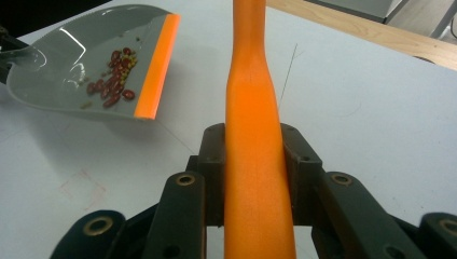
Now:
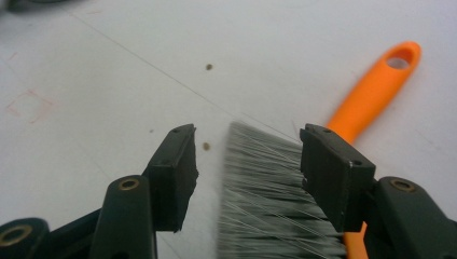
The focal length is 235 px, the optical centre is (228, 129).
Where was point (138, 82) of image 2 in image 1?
hidden
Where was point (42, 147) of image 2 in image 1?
hidden
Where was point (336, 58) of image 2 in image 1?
[377, 179]
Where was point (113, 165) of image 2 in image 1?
out of view
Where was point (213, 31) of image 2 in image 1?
hidden
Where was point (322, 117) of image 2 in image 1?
hidden
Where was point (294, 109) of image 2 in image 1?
hidden
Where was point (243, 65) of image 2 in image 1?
hidden
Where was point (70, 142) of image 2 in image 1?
hidden
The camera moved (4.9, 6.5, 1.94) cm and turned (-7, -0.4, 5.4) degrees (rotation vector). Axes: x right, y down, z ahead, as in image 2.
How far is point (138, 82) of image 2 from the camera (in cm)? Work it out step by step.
Match in image 1: hidden, so can't triangulate
Estimated depth ≈ 21.2 cm
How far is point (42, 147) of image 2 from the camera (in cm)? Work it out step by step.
Match in image 1: hidden, so can't triangulate
Estimated depth ≈ 18.9 cm
